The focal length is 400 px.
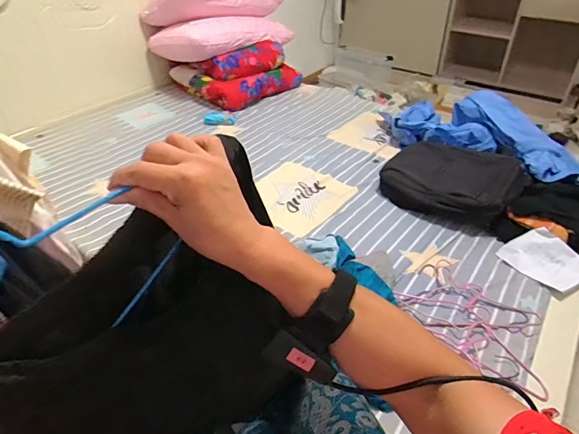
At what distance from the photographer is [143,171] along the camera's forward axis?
1.042ft

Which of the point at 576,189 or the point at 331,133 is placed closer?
the point at 576,189

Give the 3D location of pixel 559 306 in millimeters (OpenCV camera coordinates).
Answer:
(695, 231, 990)

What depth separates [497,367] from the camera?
0.85 metres

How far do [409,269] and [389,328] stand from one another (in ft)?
2.77

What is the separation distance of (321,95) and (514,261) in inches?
48.29

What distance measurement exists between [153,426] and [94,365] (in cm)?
15.8

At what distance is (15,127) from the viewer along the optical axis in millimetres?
1750

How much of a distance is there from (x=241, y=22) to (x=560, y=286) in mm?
1781

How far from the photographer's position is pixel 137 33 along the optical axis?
1.98 metres

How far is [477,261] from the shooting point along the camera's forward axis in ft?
3.89

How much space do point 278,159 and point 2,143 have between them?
39.37 inches

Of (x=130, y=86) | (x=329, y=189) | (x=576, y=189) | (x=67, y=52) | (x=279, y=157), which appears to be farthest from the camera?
(x=130, y=86)

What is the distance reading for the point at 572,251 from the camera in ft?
3.39

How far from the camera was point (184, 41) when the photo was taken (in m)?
1.81

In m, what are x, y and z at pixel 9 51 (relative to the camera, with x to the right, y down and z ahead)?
(-1.116, -0.664, 1.657)

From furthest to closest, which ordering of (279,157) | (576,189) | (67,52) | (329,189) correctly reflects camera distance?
(67,52) → (279,157) → (329,189) → (576,189)

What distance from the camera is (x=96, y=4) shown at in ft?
5.91

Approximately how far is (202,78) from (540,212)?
1585 millimetres

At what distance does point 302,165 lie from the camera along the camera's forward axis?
1589 millimetres

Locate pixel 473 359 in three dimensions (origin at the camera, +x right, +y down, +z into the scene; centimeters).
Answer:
(41.5, 32.1, 87.8)

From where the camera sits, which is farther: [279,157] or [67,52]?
[67,52]
